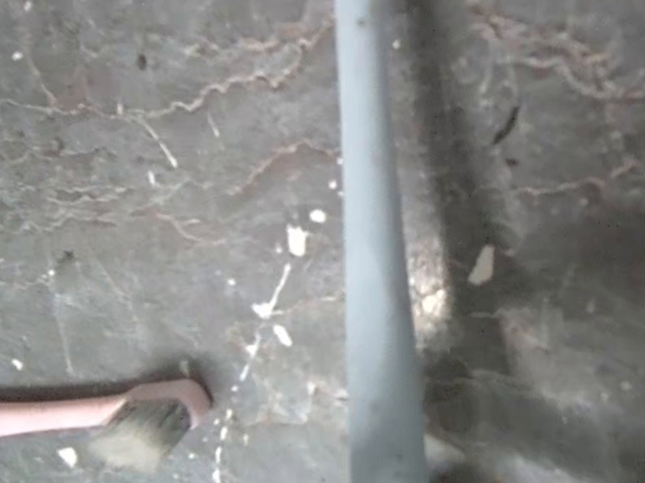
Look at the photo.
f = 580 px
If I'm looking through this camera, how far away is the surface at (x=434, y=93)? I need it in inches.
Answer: 3 in
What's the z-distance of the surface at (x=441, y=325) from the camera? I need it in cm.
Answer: 10 cm
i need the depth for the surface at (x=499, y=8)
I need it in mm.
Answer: 75 mm
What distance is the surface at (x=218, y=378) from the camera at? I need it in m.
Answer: 0.14 m
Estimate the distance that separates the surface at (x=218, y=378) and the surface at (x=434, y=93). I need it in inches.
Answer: 3 in
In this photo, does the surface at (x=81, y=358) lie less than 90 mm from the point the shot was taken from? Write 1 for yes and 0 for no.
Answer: 0
